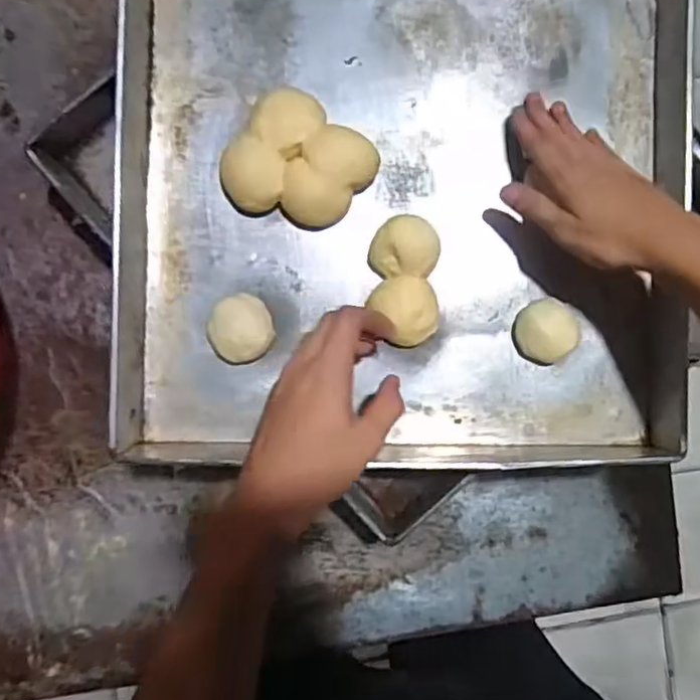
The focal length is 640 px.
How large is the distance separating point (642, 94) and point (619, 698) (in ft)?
4.858

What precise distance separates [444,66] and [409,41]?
37 millimetres

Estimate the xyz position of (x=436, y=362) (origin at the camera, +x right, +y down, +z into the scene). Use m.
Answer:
(0.077, 0.010, 0.556)

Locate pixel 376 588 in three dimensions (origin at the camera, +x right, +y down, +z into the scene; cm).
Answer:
(3.1, 24.8, 68.6)

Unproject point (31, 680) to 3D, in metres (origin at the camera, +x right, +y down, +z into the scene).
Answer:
(-0.311, 0.326, 0.696)

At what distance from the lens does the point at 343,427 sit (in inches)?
16.22

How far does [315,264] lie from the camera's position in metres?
0.559

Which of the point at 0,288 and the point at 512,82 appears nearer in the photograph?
the point at 512,82

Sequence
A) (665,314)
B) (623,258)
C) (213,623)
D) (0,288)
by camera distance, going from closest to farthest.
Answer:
(213,623), (623,258), (665,314), (0,288)

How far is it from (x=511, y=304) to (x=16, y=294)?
0.483 meters

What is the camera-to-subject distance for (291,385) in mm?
419

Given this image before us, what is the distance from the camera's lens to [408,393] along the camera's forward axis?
554 mm

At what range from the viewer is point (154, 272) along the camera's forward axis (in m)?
0.558

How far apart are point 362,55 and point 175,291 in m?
0.258

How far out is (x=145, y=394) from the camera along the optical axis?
55.8cm

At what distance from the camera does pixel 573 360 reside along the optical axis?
55.1 cm

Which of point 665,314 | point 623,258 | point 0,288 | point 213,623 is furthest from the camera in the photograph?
point 0,288

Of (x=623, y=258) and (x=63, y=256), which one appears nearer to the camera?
(x=623, y=258)

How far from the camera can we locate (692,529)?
1669mm

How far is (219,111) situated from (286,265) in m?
0.142

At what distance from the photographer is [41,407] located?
691mm

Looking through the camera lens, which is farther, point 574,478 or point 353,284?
point 574,478

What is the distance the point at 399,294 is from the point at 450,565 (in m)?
0.319
